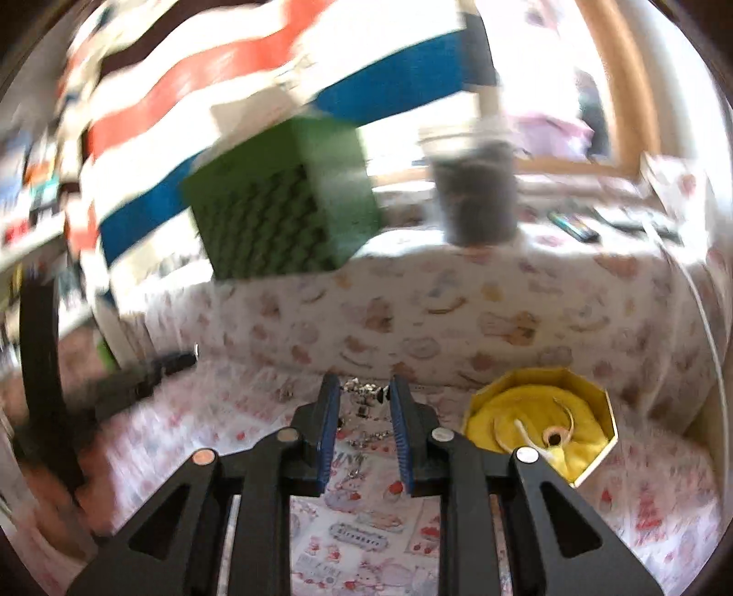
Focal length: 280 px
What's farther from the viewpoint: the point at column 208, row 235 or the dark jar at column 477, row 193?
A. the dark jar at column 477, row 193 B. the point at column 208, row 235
B
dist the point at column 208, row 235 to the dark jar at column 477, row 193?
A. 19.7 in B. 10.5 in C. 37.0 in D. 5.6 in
B
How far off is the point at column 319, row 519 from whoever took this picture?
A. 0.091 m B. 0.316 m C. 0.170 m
C
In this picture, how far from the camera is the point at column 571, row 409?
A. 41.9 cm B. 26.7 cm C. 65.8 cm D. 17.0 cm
D
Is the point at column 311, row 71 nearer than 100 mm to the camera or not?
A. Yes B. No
B
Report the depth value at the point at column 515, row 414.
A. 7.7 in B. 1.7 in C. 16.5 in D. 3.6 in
A
